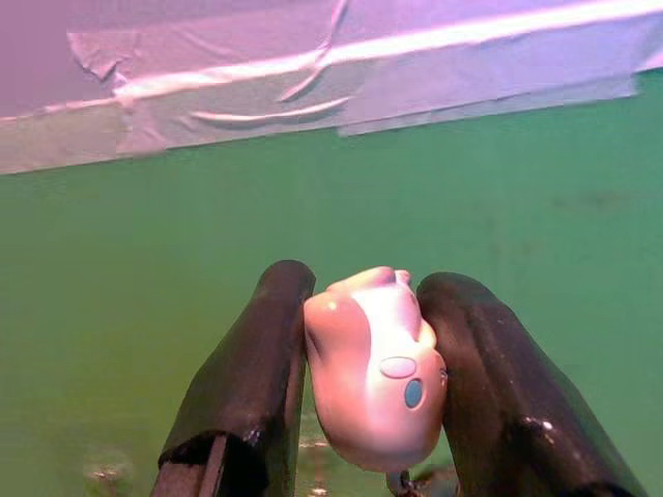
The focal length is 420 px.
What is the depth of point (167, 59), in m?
0.153
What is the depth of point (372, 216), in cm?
16.2
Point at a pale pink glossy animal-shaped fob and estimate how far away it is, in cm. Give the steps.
Pixel: (373, 387)
Endpoints: (361, 273), (395, 472)
Apparent size = √((395 - 361)² + (472 - 273)²) = 202 px
True size ≈ 3.6 cm
Depth = focal length × true size / apparent size = 420 × 3.6 / 202 = 7.5 cm
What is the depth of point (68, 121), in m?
0.159
